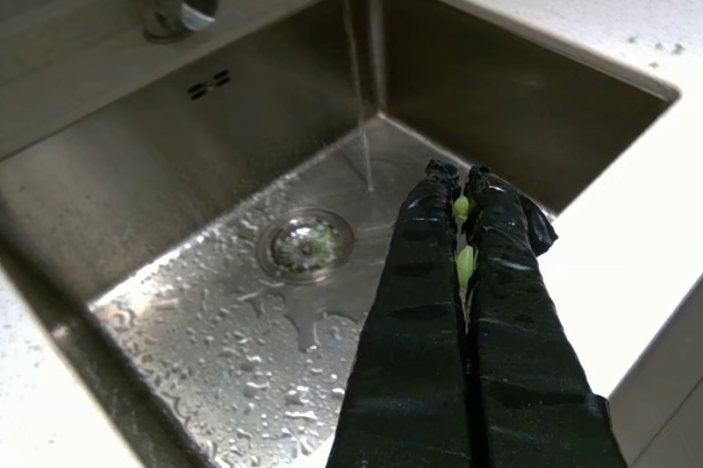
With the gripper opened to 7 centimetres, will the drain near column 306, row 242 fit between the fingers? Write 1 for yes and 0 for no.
0
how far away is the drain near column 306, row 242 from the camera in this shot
67.3 centimetres
